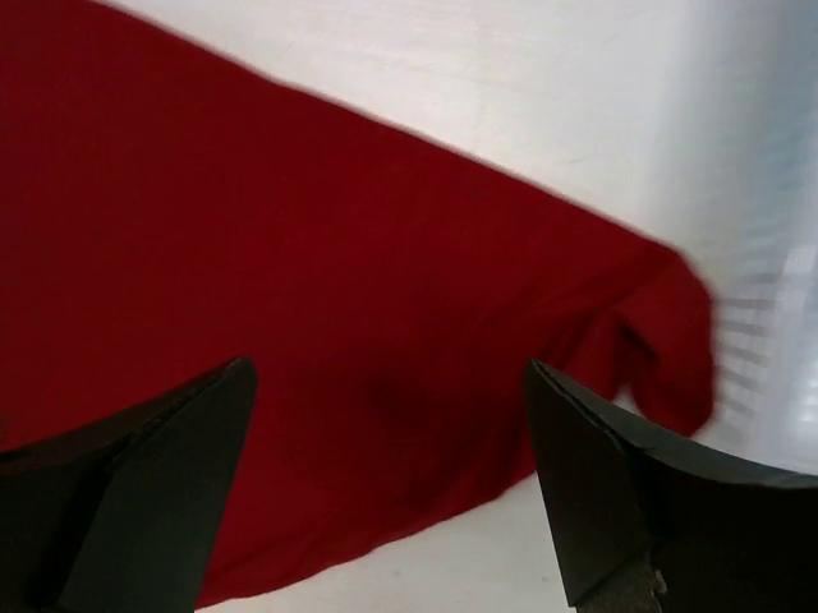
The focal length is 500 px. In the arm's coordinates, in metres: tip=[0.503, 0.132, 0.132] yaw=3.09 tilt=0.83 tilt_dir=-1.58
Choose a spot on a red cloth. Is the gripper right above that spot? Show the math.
Red cloth: pixel (202, 213)
Where the gripper would land: (406, 334)
Offset right in the image ≈ -0.106 m
Offset up in the image ≈ 0.063 m
Image right, in the arm's axes = (cos(yaw), sin(yaw)) = (cos(3.09), sin(3.09)) = (-0.999, 0.052)
Image up, in the arm's axes = (-sin(yaw), cos(yaw)) = (-0.052, -0.999)
Move = offset right * image right + offset up * image up = -0.106 * (-0.999, 0.052) + 0.063 * (-0.052, -0.999) = (0.103, -0.068) m
Goal = tip + move = (0.503, 0.132) + (0.103, -0.068) = (0.606, 0.064) m
Distance to move = sqrt(0.103^2 + (-0.068)^2) = 0.123 m
Lined up (within 0.02 m)? 0.123 >= 0.02, so no
